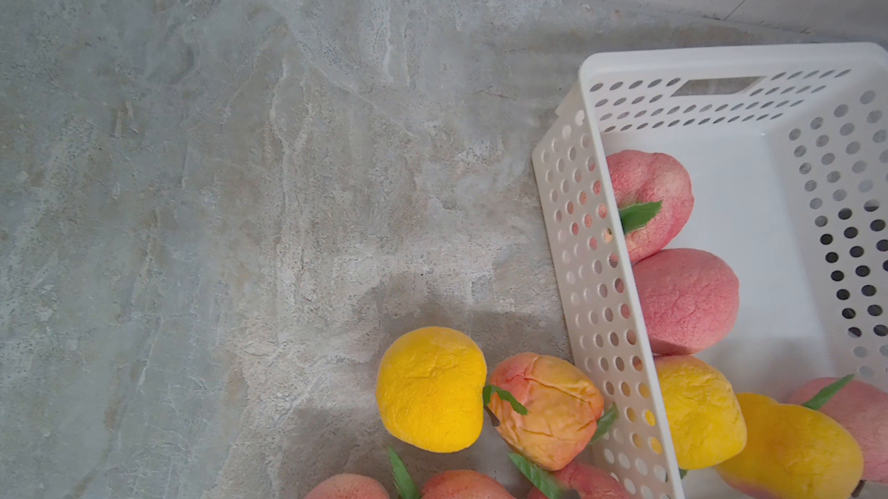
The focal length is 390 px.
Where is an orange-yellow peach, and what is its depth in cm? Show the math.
Pixel: (547, 383)
Edge pixels: (513, 448), (569, 363)
Apparent span = √((569 - 513)² + (448 - 363)²) = 102 px
Physical span ≈ 6.1 cm
Depth = focal length × physical span / apparent span = 390 × 6.1 / 102 = 23.3 cm
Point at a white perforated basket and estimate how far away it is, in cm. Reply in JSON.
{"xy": [820, 213], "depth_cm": 31.5}
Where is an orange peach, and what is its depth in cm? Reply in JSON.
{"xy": [605, 498], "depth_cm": 22.4}
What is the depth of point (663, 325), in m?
0.247
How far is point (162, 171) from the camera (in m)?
0.266
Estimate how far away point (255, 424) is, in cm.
25.0
